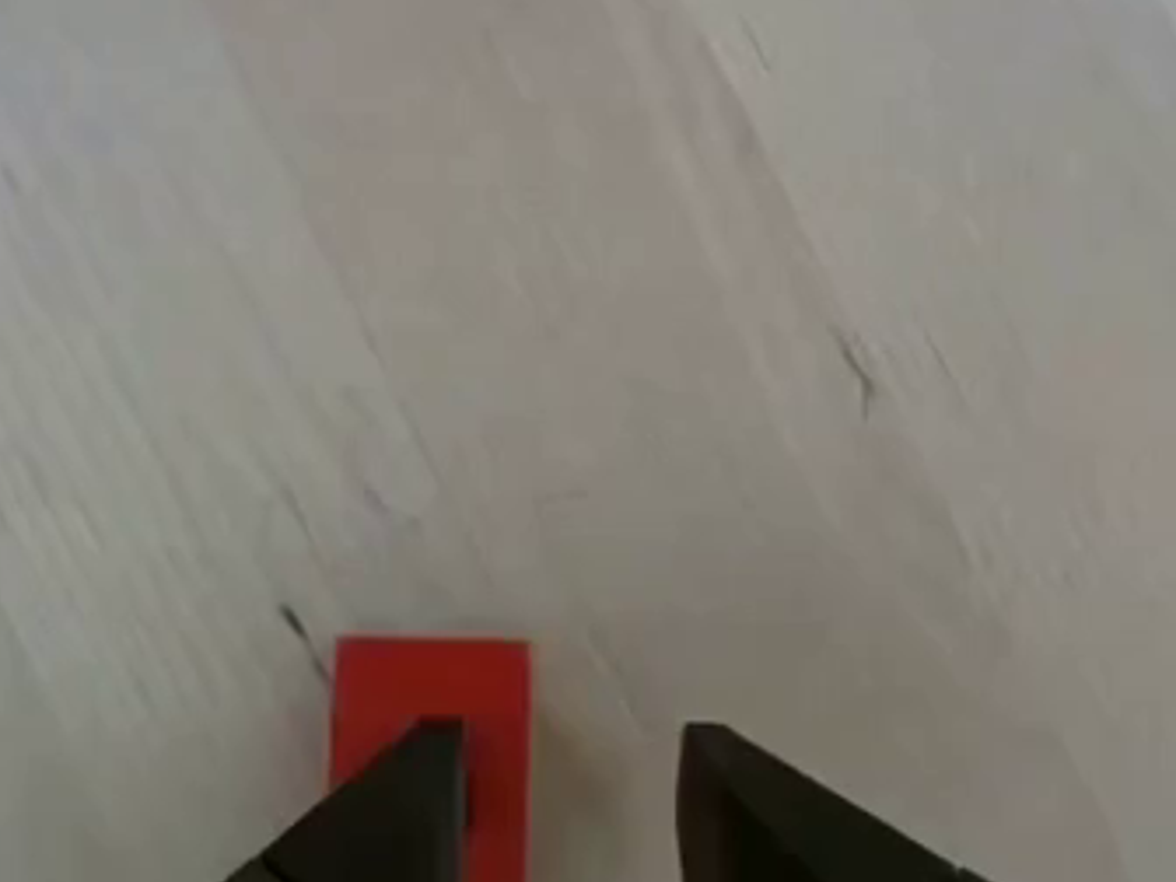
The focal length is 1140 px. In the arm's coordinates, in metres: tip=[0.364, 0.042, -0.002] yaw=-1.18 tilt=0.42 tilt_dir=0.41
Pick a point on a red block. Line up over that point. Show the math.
Red block: pixel (404, 680)
Spot straight below the gripper: (558, 761)
Offset right in the picture ≈ -0.015 m
Offset up in the picture ≈ 0.008 m
Picture right, in the arm's axes = (cos(yaw), sin(yaw)) = (cos(-1.18), sin(-1.18)) = (0.381, -0.925)
Picture up, in the arm's axes = (-sin(yaw), cos(yaw)) = (0.925, 0.381)
Move = offset right × picture right + offset up × picture up = -0.015 × (0.381, -0.925) + 0.008 × (0.925, 0.381) = (0.002, 0.017) m
New position = tip + move = (0.364, 0.042) + (0.002, 0.017) = (0.366, 0.059) m
Distance to move = √(0.002² + 0.017²) = 0.017 m
Lined up already (within 0.02 m)? 0.017 < 0.02, so yes
